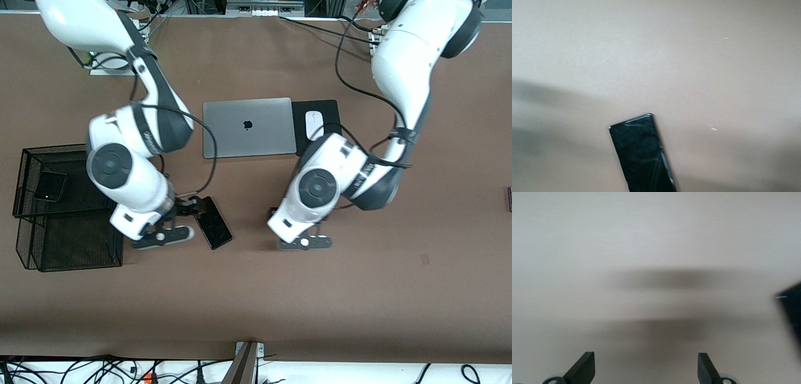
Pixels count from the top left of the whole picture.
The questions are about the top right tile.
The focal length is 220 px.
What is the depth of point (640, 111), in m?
0.340
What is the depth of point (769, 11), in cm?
30.7
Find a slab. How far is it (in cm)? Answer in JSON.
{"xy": [646, 165], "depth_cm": 34.4}
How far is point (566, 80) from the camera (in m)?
0.345
